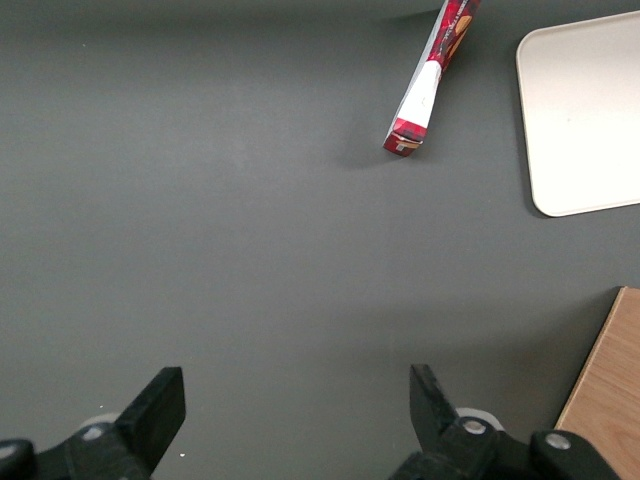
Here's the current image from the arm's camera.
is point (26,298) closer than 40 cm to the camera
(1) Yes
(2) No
2
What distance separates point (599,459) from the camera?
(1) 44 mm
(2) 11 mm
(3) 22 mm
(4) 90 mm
4
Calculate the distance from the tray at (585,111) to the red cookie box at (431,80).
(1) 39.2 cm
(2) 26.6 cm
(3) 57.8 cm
2
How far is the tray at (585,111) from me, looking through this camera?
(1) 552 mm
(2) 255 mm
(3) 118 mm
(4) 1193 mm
1
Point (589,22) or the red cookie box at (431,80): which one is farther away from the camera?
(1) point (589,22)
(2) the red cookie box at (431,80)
1
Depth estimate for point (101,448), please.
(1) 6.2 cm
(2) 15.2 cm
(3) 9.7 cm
3
